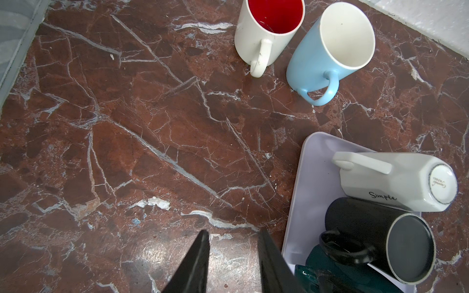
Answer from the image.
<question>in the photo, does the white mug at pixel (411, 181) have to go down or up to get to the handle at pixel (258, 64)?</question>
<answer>up</answer>
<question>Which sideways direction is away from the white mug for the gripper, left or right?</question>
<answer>left</answer>
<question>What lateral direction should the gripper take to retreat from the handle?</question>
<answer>left</answer>
